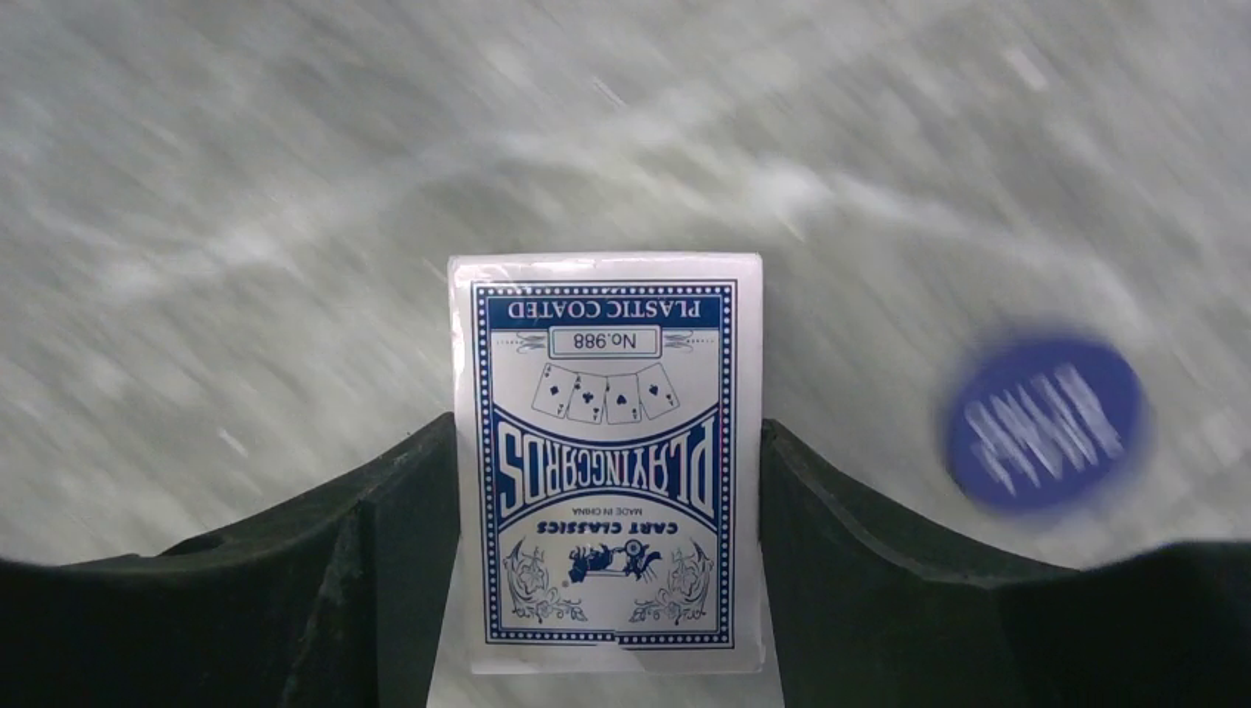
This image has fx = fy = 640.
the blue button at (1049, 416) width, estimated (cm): 5
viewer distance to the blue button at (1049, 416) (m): 0.15
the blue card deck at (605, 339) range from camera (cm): 13
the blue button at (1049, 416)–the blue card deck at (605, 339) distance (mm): 109
